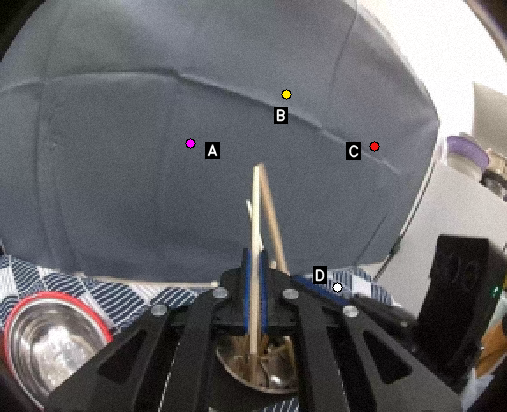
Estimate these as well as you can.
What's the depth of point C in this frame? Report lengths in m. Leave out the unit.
0.324

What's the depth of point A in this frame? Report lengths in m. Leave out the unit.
0.210

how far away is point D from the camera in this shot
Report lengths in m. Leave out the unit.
0.431

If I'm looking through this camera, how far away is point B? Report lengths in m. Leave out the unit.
0.220

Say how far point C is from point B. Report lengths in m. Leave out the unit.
0.228

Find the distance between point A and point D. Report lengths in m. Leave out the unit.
0.457

